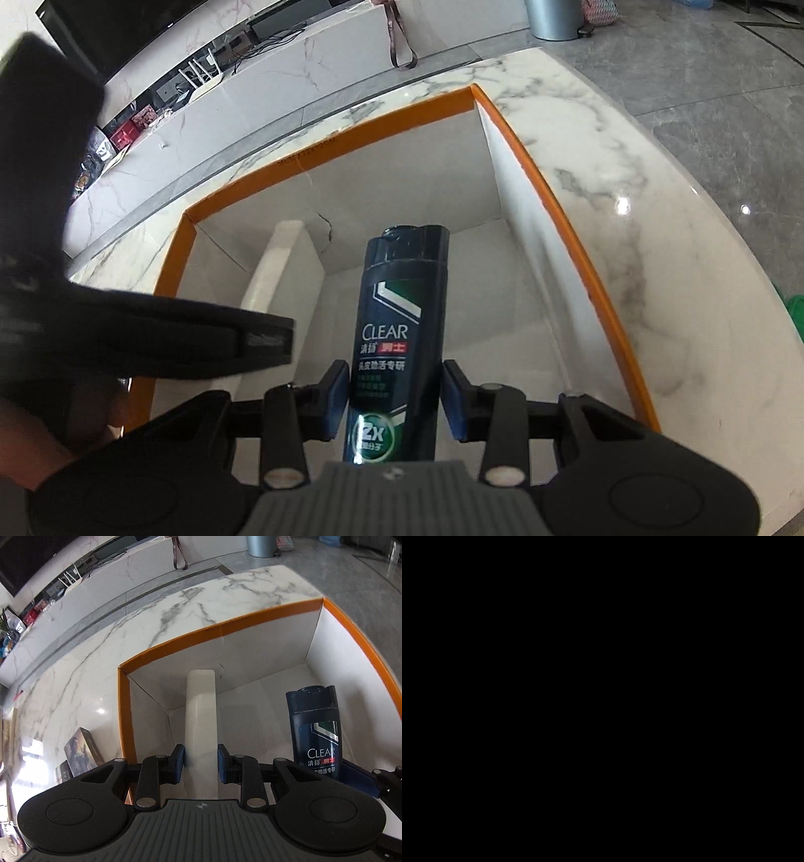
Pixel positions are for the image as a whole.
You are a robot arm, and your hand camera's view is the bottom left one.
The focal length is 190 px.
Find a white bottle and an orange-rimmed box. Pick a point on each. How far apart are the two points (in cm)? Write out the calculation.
White bottle: pixel (200, 716), depth ≈ 15.1 cm
Orange-rimmed box: pixel (251, 618), depth ≈ 15.2 cm
Offset across the image ≈ 9.8 cm
Depth offset = 15.2 - 15.1 = 0.1 cm
Straight-line distance = sqrt(offset across the image^2 + depth offset^2) = sqrt(9.8^2 + 0.1^2) = 9.8 cm
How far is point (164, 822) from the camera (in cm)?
5.1
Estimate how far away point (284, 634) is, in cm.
17.8
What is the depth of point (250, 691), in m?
0.246
